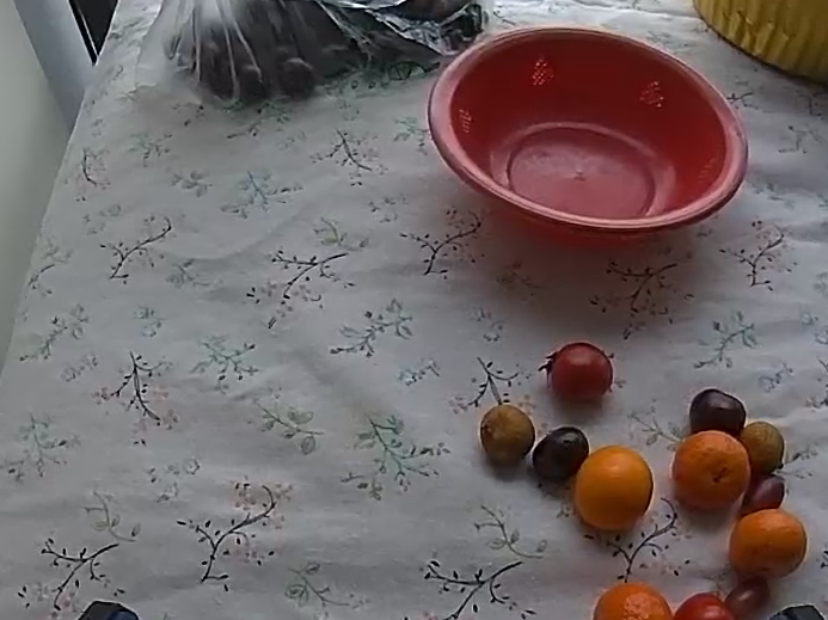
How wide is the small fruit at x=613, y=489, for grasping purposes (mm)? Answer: Approximately 38 mm.
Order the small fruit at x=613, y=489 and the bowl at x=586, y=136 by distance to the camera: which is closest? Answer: The small fruit.
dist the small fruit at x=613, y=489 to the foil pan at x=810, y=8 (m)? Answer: Approximately 0.426 m.
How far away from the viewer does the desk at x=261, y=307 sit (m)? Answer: Approximately 0.418 m.
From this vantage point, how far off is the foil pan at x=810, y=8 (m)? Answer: Approximately 0.469 m.
